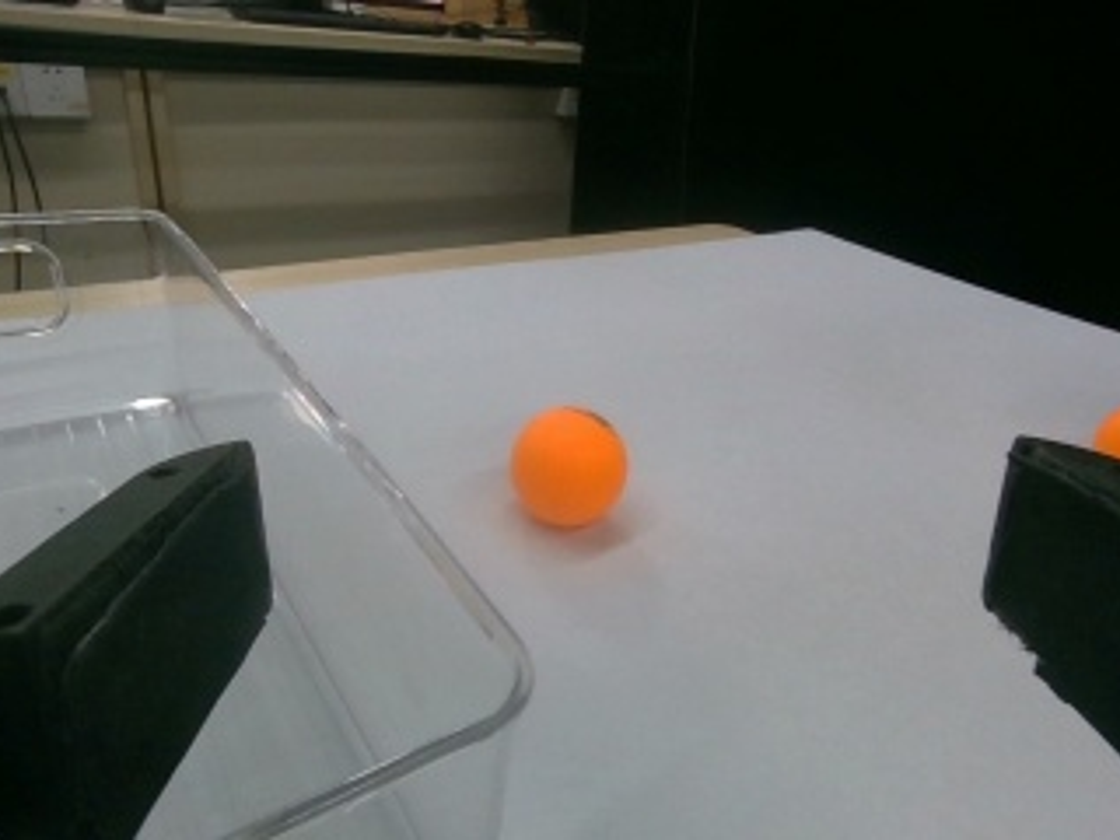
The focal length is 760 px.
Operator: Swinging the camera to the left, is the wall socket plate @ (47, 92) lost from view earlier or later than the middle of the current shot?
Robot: later
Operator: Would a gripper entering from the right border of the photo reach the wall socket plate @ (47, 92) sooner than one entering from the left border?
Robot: no
